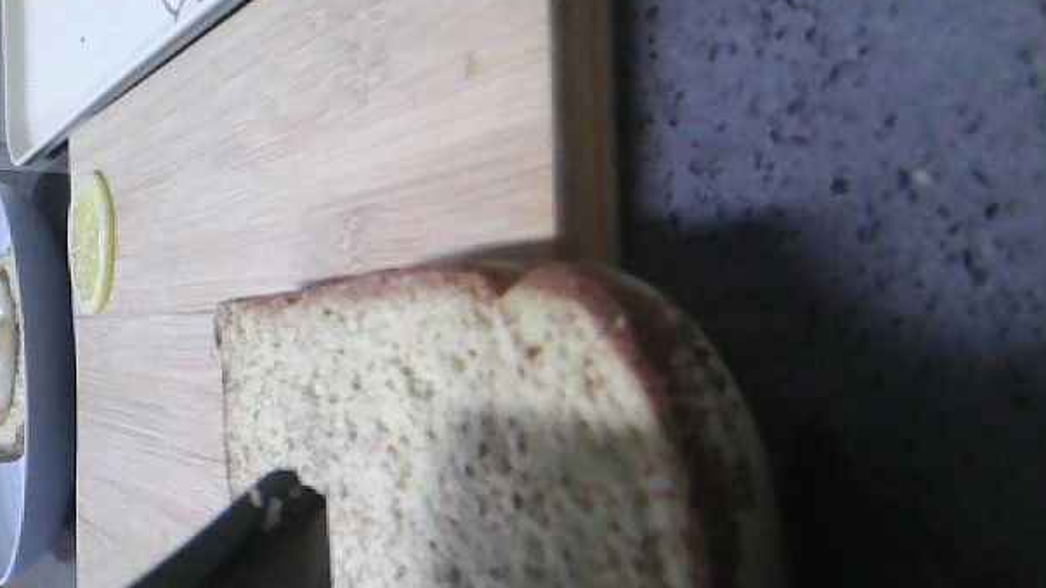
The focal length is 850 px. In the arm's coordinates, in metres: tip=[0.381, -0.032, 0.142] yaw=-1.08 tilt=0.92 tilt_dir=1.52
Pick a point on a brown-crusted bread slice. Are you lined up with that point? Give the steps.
Brown-crusted bread slice: pixel (505, 451)
Spot straight below the gripper: (572, 524)
Error right in the image ≈ -0.013 m
Error up in the image ≈ 0.009 m
Image right, in the arm's axes = (cos(yaw), sin(yaw)) = (cos(-1.08), sin(-1.08)) = (0.471, -0.882)
Image up, in the arm's axes = (-sin(yaw), cos(yaw)) = (0.882, 0.471)
Move = error right × image right + error up × image up = -0.013 × (0.471, -0.882) + 0.009 × (0.882, 0.471) = (0.002, 0.016) m
Target = tip + move = (0.381, -0.032) + (0.002, 0.016) = (0.383, -0.016) m
Length of the move = √(0.002² + 0.016²) = 0.016 m
Lined up (within 0.02 m)? 0.016 < 0.02, so yes
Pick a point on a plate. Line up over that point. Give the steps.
Plate: pixel (26, 491)
Spot straight below the gripper: (572, 524)
Error right in the image ≈ -0.393 m
Error up in the image ≈ -0.039 m (as if seen from straight overhead; perspective puts the point's pixel above the landing spot)
Image right, in the arm's axes = (cos(yaw), sin(yaw)) = (cos(-1.08), sin(-1.08)) = (0.471, -0.882)
Image up, in the arm's axes = (-sin(yaw), cos(yaw)) = (0.882, 0.471)
Move = error right × image right + error up × image up = -0.393 × (0.471, -0.882) + (-0.039) × (0.882, 0.471) = (-0.220, 0.328) m
Target = tip + move = (0.381, -0.032) + (-0.220, 0.328) = (0.161, 0.296) m
Length of the move = √((-0.220)² + 0.328²) = 0.395 m
Already lined up (within 0.02 m)? 0.395 ≥ 0.02, so no
